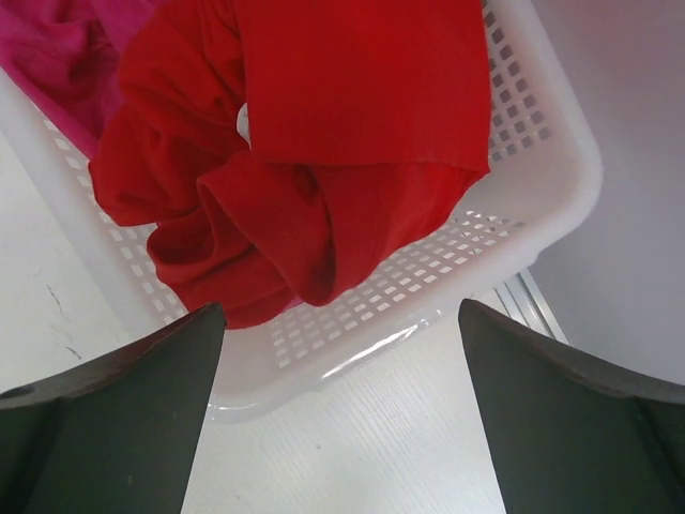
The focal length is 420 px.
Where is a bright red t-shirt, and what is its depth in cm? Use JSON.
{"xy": [322, 140], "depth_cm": 14.7}
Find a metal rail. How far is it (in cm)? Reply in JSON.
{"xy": [530, 305], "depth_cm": 35.2}
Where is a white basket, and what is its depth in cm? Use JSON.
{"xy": [535, 214], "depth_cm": 23.7}
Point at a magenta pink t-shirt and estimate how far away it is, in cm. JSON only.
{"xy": [59, 55], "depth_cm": 20.1}
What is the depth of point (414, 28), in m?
0.162
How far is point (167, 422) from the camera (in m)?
0.103
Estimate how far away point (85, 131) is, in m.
0.208
